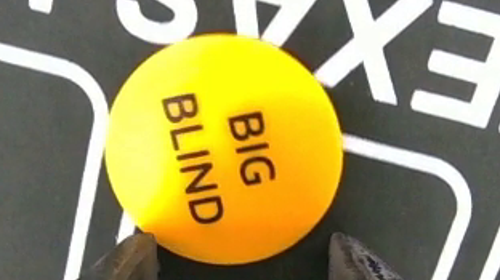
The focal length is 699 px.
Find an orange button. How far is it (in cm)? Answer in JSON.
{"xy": [223, 149], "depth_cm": 13.6}
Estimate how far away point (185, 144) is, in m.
0.136
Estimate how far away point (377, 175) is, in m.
0.146
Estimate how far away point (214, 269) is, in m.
0.155
